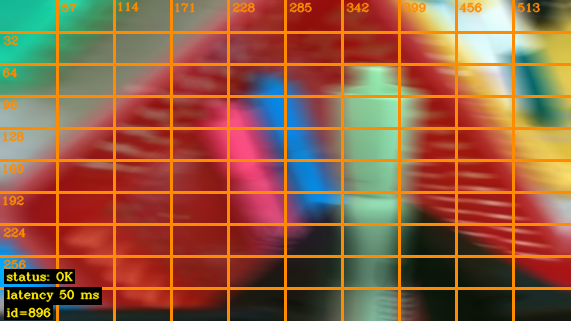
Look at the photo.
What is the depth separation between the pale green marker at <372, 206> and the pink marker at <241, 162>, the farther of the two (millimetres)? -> 66
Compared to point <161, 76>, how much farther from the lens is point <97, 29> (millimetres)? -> 50
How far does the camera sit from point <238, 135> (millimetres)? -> 147
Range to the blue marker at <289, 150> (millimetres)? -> 150
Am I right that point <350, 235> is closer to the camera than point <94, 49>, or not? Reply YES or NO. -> YES.
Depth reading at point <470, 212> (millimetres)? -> 152
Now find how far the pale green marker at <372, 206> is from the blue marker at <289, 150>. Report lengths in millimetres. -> 70
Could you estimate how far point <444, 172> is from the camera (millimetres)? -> 147
